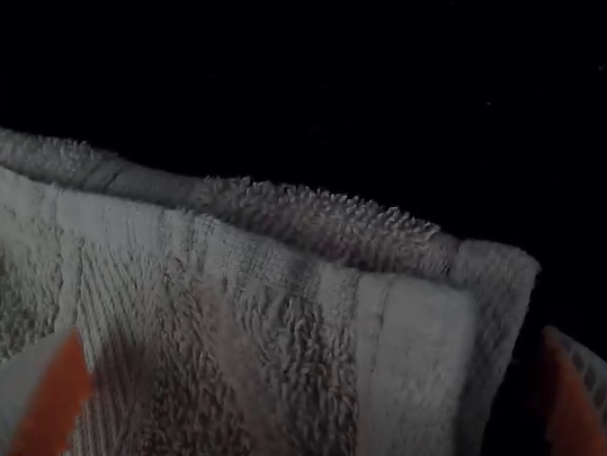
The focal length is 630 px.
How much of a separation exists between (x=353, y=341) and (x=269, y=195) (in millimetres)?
37

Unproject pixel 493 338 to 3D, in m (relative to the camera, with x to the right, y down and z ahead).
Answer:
(0.031, 0.018, 0.097)

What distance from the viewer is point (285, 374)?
0.11m

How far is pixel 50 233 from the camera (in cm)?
12.9

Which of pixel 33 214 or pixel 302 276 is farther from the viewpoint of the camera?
pixel 33 214

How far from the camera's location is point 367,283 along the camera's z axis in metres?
0.10

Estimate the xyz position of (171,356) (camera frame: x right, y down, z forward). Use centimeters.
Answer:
(-2.5, 2.5, 11.6)

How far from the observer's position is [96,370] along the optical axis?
0.397 ft

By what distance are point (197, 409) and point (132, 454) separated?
0.02m

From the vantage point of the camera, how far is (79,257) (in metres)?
0.12

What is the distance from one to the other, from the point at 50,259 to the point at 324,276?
0.06 m

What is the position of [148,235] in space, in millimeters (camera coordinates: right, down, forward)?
(-31, 1, 120)

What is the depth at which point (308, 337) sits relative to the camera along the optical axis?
105 millimetres

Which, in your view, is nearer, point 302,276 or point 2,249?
point 302,276

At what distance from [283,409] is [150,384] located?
29mm

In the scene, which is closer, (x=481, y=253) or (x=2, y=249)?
(x=481, y=253)

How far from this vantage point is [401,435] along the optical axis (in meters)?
0.10

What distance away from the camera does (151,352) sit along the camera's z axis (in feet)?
0.39

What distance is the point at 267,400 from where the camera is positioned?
0.11 m

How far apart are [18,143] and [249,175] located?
0.07m

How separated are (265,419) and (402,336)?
3.0 centimetres
